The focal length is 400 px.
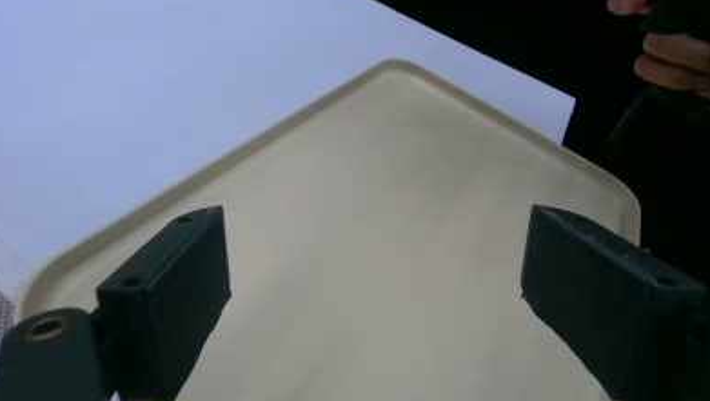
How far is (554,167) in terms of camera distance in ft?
1.202

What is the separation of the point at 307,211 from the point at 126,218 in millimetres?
103

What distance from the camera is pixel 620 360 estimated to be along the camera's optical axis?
70 millimetres

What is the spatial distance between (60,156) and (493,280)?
0.926 feet

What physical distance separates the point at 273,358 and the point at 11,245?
144 millimetres

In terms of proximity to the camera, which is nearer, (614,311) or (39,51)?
(614,311)

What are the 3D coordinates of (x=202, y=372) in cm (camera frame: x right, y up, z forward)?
(-6.9, -7.8, 17.5)

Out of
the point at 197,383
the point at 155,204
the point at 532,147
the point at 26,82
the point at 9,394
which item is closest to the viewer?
the point at 9,394

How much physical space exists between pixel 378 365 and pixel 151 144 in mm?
204

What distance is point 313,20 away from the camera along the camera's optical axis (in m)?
0.450

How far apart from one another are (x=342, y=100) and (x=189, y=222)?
27.9cm

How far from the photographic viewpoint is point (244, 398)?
173mm

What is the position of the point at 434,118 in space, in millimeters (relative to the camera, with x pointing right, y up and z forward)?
(74, 76, 368)

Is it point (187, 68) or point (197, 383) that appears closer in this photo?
point (197, 383)

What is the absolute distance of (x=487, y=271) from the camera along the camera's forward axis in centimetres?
26.2

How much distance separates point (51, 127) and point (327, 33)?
28.7 cm

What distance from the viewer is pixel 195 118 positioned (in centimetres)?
29.1

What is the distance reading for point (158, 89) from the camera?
0.303m

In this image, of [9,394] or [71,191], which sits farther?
[71,191]

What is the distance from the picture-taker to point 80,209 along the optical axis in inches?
8.51

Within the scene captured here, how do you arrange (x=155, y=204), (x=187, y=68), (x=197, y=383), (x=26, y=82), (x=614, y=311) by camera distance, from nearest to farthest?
(x=614, y=311) → (x=197, y=383) → (x=155, y=204) → (x=26, y=82) → (x=187, y=68)

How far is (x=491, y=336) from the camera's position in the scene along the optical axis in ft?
0.751

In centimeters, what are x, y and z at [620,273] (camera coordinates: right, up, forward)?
(4.7, -1.3, 7.0)
